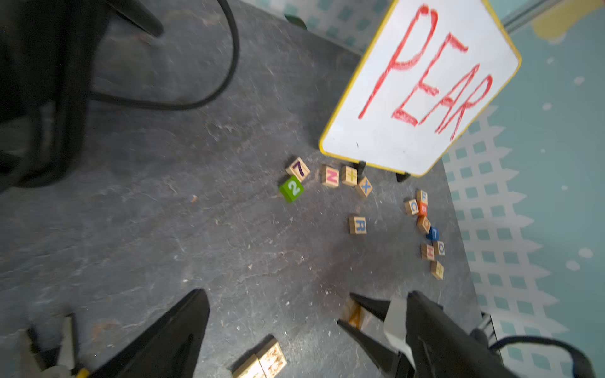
Input: Is the whiteboard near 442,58 within a radius of 8 inches around the gripper fingertips?
Output: No
Input: is the block near 297,169 left of the jaws
Output: Yes
Input: how far do the fingers have to go forward to get to the block near 297,169
A rough figure will do. Reply in plain English.
Output: The along-axis distance from the fingertips to the block near 297,169 works out to 10 inches.
